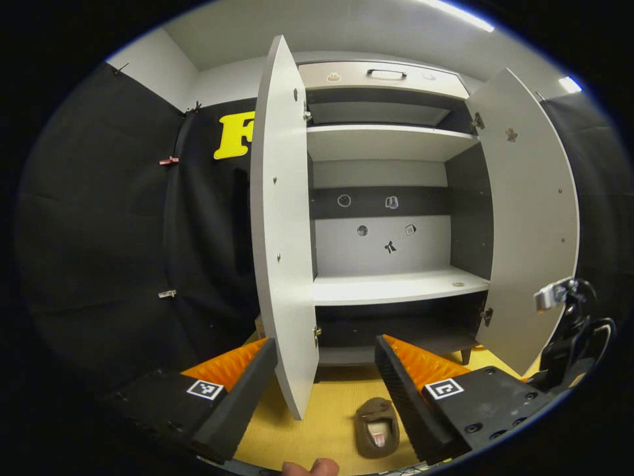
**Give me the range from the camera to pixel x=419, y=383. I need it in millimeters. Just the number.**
71

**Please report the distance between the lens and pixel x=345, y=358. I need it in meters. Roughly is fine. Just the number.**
0.46

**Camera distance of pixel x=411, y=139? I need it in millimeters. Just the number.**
489

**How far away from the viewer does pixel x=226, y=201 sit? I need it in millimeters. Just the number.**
950

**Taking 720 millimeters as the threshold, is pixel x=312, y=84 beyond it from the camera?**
no

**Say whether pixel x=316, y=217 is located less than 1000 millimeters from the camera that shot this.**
yes

